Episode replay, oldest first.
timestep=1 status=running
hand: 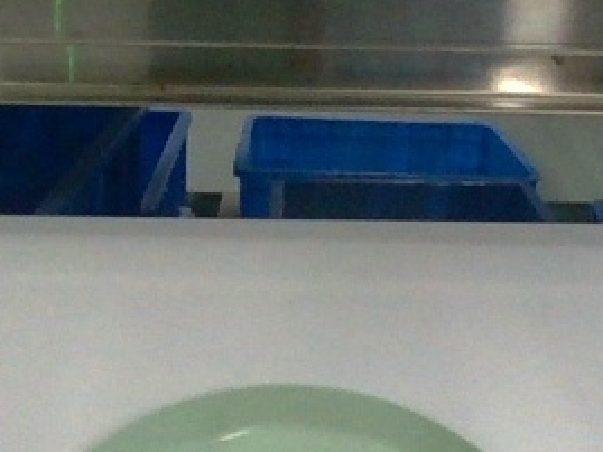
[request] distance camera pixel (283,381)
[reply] approx. 39 cm
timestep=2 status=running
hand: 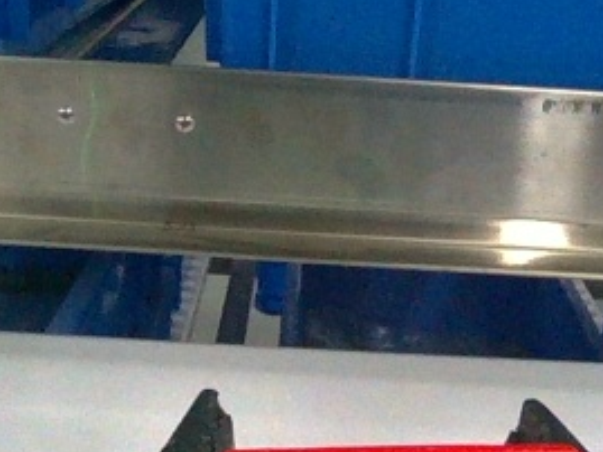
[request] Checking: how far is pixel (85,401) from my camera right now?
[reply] approx. 48 cm
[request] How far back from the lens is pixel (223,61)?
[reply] approx. 43 cm
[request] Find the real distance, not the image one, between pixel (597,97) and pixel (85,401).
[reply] approx. 30 cm
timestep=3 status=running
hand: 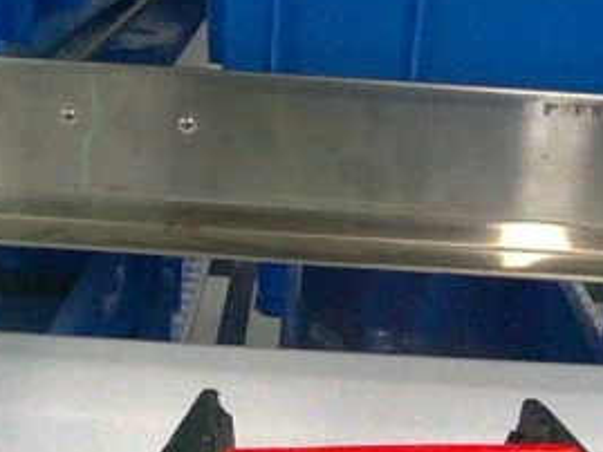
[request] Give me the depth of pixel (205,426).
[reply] approx. 9 cm
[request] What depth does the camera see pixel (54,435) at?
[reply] approx. 46 cm
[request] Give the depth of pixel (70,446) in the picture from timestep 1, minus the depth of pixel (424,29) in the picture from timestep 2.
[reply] -6 cm
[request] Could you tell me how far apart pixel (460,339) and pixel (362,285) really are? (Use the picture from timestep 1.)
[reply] approx. 6 cm
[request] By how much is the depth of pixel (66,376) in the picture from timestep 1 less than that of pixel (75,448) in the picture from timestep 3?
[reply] 6 cm
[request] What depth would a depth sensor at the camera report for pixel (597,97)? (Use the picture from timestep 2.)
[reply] approx. 42 cm
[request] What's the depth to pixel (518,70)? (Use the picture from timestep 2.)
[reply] approx. 43 cm
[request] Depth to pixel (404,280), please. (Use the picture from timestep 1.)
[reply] approx. 47 cm
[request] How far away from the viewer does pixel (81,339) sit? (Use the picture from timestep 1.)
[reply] approx. 42 cm
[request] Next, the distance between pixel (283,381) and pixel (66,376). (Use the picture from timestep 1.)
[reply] approx. 10 cm
